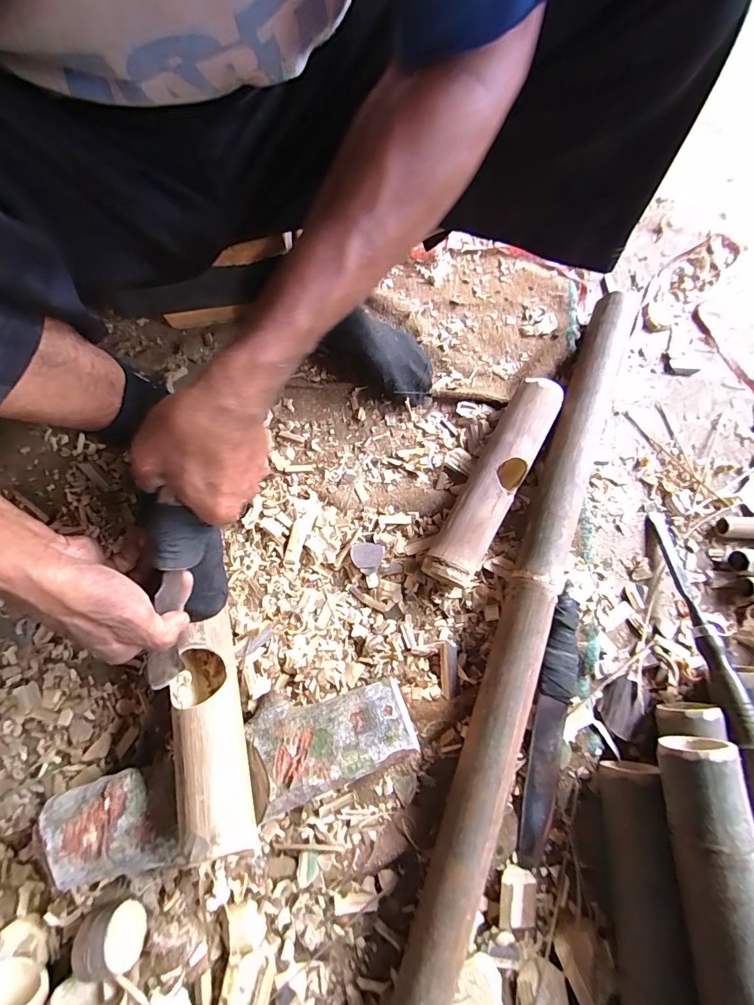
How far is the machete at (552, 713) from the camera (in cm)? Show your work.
Edges: (573, 600), (524, 867)
True size ≈ 27.8 cm
Size in pixels = √((573 − 524)² + (867 − 600)²) = 271 px
Focal length ≈ 410 px
Depth = focal length × true size / size in pixels = 410 × 27.8 / 271 = 42.1 cm
